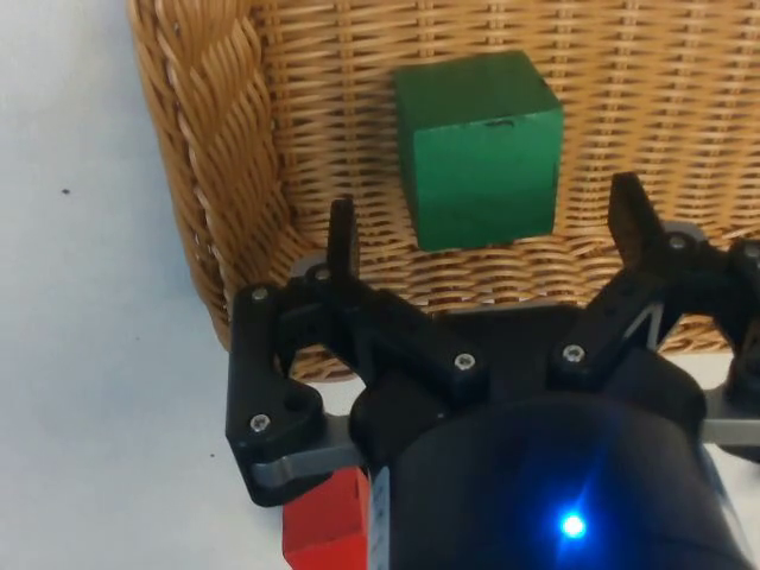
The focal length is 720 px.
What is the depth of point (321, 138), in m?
0.286
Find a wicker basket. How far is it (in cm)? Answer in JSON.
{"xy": [227, 156], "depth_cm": 25.3}
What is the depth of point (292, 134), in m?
0.284
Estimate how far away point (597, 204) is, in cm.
32.2
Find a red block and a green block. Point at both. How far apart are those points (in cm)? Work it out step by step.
Red block: pixel (323, 532), depth ≈ 41.5 cm
Green block: pixel (477, 145), depth ≈ 23.4 cm
Offset in the image plane ≈ 19.5 cm
Depth offset = 41.5 − 23.4 = 18.1 cm
Distance = √(offset in the image plane² + depth offset²) = √(19.5² + 18.1²) = 26.6 cm
